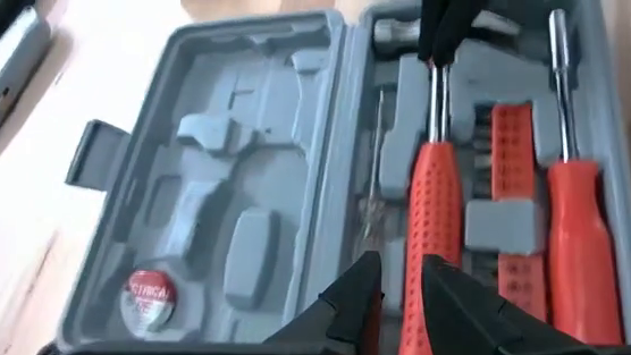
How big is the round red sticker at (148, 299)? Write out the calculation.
Actual size ≈ 3.1 cm
Endpoints: (148, 270), (148, 331)
Size in the image = 331 - 270 = 61 px
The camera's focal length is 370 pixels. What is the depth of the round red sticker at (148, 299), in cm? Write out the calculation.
Distance from the camera = focal length * actual size / size in the image = 370 * 3.1 / 61 = 18.8 cm
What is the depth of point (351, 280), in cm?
8.5
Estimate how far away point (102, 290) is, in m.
0.187
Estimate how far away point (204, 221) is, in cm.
19.3
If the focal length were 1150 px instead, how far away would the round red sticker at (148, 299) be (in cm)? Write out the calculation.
Distance from the camera = focal length * actual size / size in the image = 1150 * 3.1 / 61 = 58.4 cm
